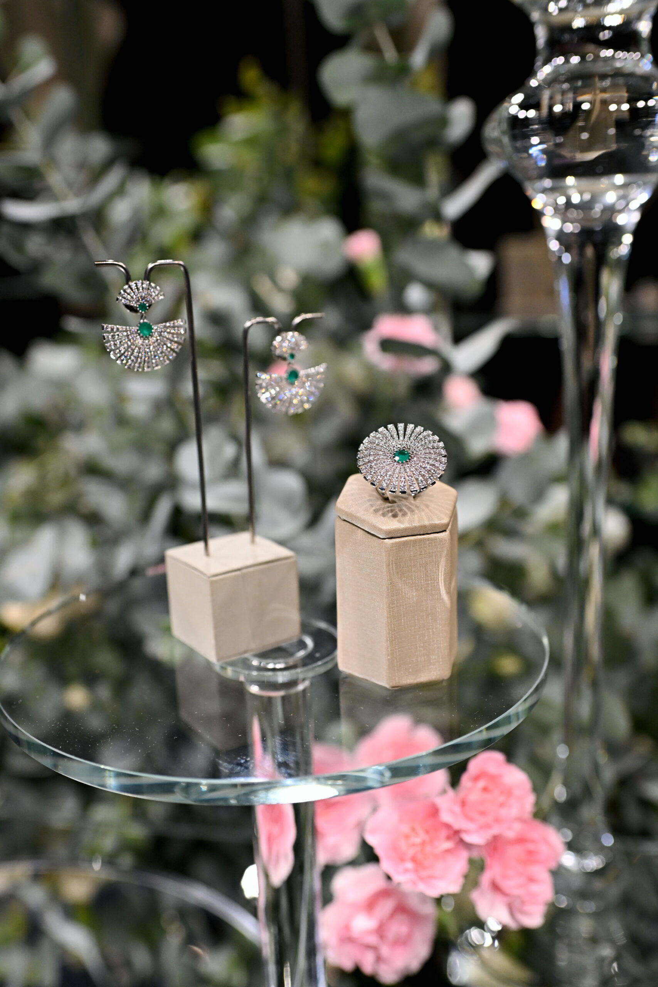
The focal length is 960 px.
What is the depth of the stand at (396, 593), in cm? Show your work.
Edge pixels: (397, 497), (397, 687)
Physical span ≈ 8.5 cm
Span in pixels = 687 − 497 = 190 px
Distance = focal length × physical span ÷ span in pixels = 960 × 8.5 ÷ 190 = 42.9 cm
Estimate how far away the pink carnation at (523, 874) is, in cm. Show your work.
Edge pixels: (533, 819), (508, 927)
Physical span ≈ 6.6 cm
Span in pixels = √((533 − 508)² + (927 − 819)²) = 111 px
Distance = focal length × physical span ÷ span in pixels = 960 × 6.6 ÷ 111 = 57.1 cm
